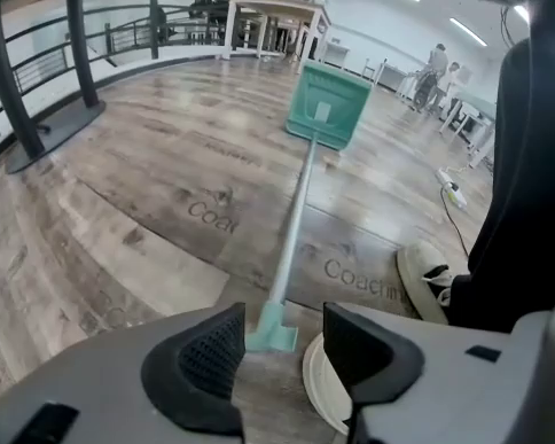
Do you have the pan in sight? Yes.
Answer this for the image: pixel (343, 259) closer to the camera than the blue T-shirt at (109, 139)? I can't find the blue T-shirt in this picture.
